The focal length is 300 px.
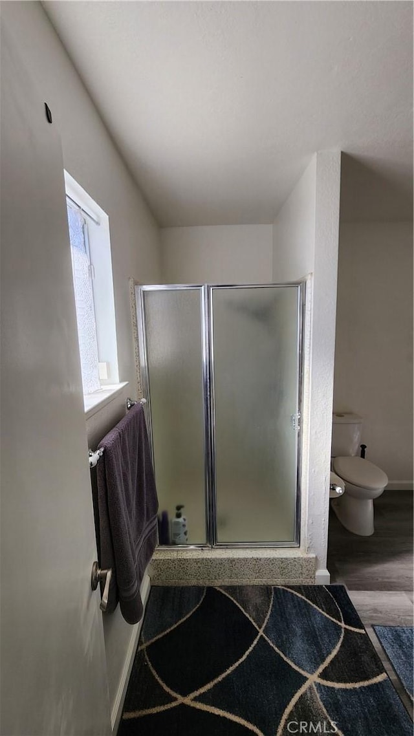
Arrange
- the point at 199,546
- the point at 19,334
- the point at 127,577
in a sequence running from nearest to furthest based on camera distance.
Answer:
the point at 19,334 → the point at 127,577 → the point at 199,546

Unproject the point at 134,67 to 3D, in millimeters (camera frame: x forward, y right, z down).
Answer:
(950, -233, -964)

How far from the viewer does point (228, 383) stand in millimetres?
1823

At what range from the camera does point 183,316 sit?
178cm

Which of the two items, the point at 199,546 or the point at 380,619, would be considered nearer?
the point at 380,619

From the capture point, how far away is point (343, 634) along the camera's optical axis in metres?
1.46

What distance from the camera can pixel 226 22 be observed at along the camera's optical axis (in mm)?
825

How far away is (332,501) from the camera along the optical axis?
2514 millimetres

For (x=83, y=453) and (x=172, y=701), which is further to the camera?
(x=172, y=701)

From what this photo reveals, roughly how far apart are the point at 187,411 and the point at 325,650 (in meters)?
1.33

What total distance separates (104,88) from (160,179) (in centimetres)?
68

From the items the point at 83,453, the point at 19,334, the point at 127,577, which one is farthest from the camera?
the point at 127,577

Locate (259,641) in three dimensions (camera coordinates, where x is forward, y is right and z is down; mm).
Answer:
(1436, 252, 1324)

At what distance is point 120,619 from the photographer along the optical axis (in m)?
1.22

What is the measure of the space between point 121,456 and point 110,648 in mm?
703

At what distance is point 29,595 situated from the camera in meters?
0.45

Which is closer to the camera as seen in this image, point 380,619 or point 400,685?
point 400,685

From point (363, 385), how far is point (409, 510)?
3.54 feet

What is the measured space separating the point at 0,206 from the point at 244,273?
2394 millimetres

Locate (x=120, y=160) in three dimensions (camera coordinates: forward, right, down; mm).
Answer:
(1449, -422, -1014)

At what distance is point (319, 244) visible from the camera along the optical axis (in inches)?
59.7

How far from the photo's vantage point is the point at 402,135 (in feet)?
4.39

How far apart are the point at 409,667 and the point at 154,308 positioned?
2.12 metres
